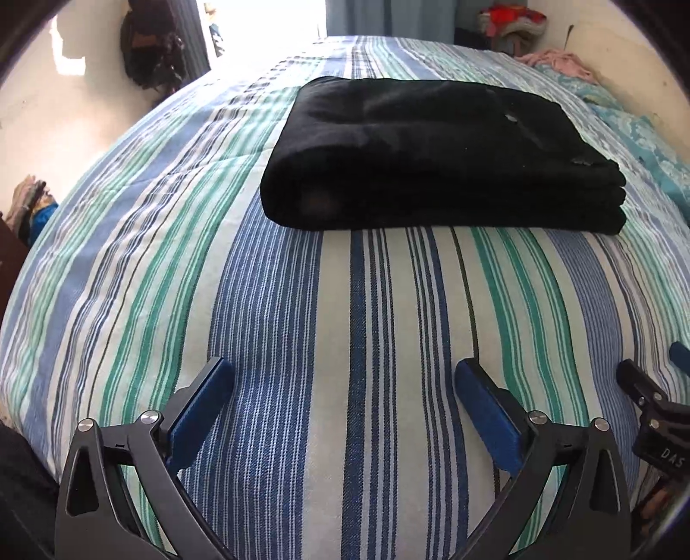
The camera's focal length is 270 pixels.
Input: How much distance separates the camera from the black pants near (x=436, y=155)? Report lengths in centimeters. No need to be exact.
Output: 12 centimeters
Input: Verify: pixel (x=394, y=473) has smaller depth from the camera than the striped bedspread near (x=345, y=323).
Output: yes
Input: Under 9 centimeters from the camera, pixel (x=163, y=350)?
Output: no
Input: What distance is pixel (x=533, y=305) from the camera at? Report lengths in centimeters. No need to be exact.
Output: 12 centimeters
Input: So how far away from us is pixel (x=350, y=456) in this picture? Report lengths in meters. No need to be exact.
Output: 0.09 meters
